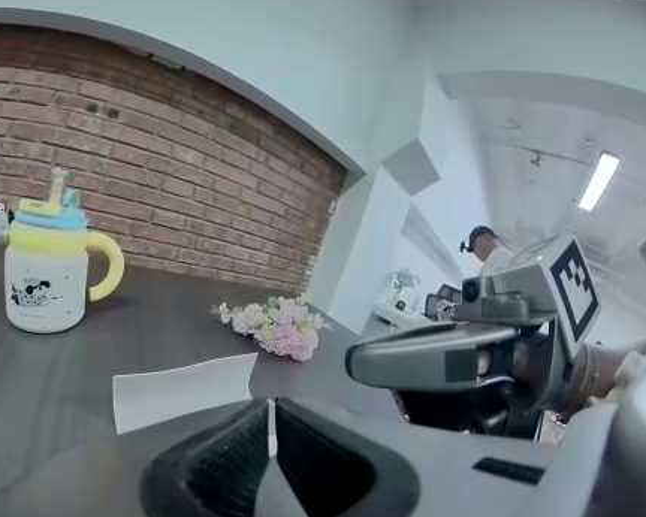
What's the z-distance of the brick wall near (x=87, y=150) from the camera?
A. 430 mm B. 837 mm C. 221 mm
A.
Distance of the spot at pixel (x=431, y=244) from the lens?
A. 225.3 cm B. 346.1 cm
A.
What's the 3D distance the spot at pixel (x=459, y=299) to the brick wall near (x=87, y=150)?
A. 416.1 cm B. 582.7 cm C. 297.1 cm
C.
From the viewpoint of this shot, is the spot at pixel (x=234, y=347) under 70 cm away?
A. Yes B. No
A.
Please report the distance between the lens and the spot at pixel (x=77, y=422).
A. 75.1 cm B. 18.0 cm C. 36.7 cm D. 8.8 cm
D.
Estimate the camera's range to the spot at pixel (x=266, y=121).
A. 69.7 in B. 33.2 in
B.
